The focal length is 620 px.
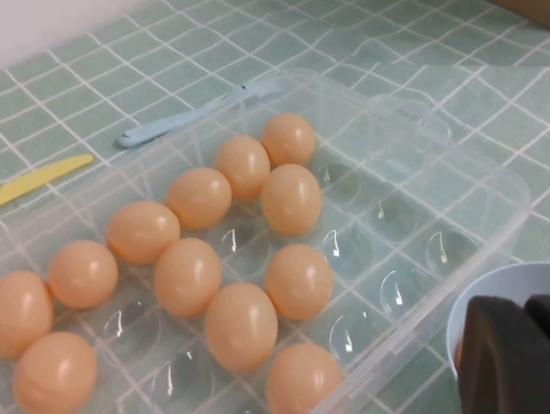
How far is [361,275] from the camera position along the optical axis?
41.1 centimetres

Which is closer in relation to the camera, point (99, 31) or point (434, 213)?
point (434, 213)

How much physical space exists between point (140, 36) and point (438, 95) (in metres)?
0.337

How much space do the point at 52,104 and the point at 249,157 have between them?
24.9 cm

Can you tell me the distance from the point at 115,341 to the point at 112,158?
19.3 cm

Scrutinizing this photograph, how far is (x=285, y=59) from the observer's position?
62.6cm

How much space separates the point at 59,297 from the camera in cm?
39.6

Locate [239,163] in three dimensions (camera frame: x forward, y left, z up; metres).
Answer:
(0.463, 0.027, 0.032)

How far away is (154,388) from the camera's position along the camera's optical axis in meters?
0.368

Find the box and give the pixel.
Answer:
(506, 194)

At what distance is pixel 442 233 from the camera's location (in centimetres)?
43.2

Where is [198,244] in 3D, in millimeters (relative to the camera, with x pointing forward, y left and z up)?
(408, 50, -25)

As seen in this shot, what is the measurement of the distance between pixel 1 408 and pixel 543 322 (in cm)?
34.2

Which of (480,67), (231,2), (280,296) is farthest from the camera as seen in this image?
(231,2)

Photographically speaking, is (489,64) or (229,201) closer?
(229,201)

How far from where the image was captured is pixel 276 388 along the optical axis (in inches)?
12.77

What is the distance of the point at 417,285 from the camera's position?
401mm

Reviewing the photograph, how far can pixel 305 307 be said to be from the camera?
1.219 feet
